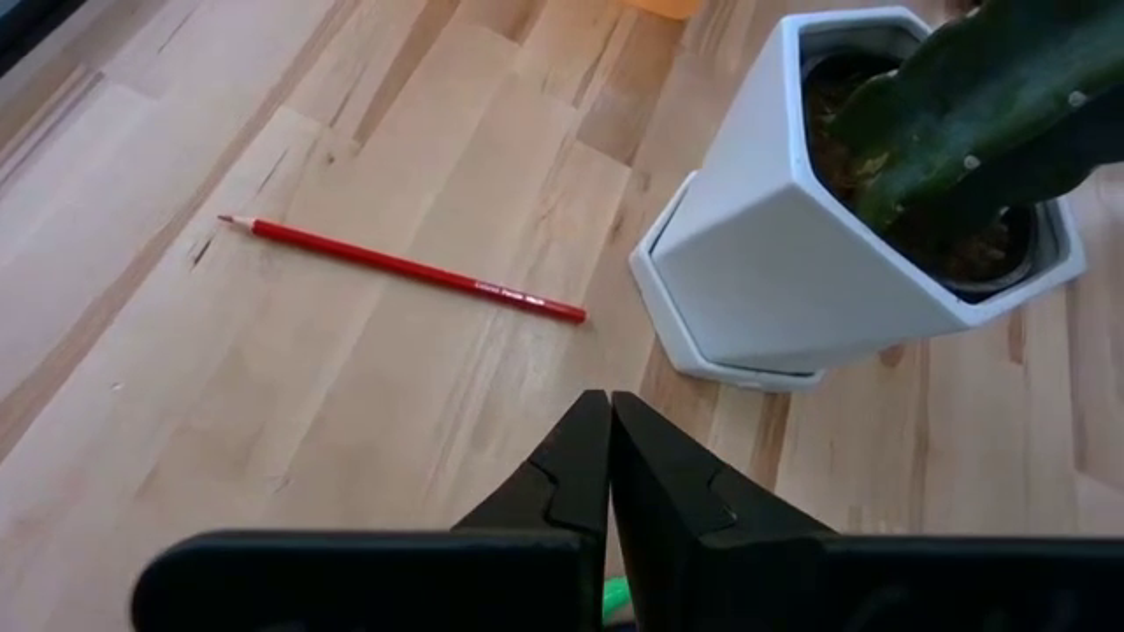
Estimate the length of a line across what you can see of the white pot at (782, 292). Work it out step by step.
Real size ≈ 11.9 cm
Opposite edges: (757, 61), (897, 341)
Apparent size = √((897 - 757)² + (341 - 61)²) = 313 px
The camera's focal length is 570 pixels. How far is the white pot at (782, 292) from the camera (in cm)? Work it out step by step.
Distance from the camera = focal length · real size / apparent size = 570 · 11.9 / 313 = 21.7 cm
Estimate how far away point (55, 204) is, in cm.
23.2
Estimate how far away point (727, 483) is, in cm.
7.0
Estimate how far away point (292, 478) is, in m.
0.227
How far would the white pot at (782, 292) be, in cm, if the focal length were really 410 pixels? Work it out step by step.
Distance from the camera = focal length · real size / apparent size = 410 · 11.9 / 313 = 15.6 cm
